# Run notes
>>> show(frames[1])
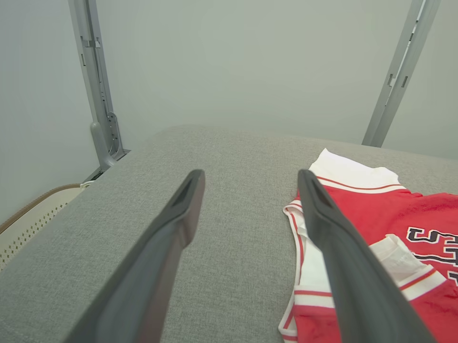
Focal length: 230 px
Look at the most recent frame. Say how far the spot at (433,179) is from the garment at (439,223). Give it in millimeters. 155 millimeters
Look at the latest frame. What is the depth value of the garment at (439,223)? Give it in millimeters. 280 millimeters
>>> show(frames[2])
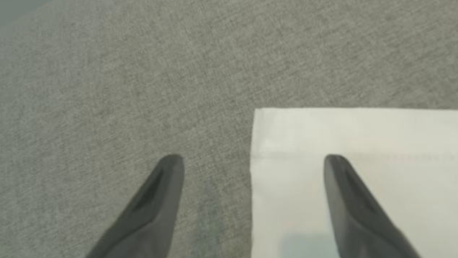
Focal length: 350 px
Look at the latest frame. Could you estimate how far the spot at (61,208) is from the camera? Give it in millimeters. 149 millimeters
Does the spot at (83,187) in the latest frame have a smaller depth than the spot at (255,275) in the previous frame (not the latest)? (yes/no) yes
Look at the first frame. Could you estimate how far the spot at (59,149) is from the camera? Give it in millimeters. 683 millimeters
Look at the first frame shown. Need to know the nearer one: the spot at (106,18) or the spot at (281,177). the spot at (281,177)
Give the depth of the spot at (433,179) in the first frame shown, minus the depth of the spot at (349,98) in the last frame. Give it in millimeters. 258 millimeters
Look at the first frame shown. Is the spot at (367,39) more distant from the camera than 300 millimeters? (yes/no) yes
